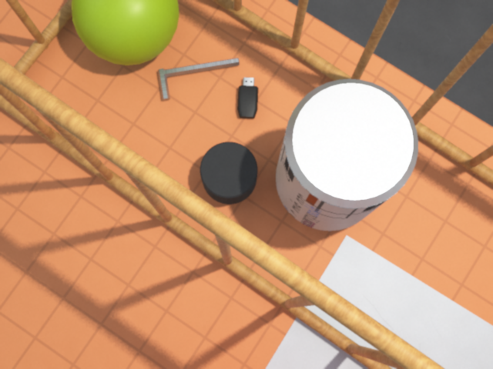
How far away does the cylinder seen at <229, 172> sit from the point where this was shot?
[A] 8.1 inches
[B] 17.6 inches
[B]
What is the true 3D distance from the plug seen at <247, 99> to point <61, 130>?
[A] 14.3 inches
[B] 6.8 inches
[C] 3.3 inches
[B]
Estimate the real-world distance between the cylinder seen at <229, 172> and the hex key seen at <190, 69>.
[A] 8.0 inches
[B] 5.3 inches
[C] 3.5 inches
[C]
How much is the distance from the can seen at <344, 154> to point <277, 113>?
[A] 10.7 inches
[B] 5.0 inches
[B]
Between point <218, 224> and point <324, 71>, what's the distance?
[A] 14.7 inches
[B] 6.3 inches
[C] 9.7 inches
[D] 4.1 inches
[C]
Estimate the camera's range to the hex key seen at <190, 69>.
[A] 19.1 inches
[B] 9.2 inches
[A]
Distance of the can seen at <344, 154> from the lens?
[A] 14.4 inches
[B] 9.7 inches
[A]
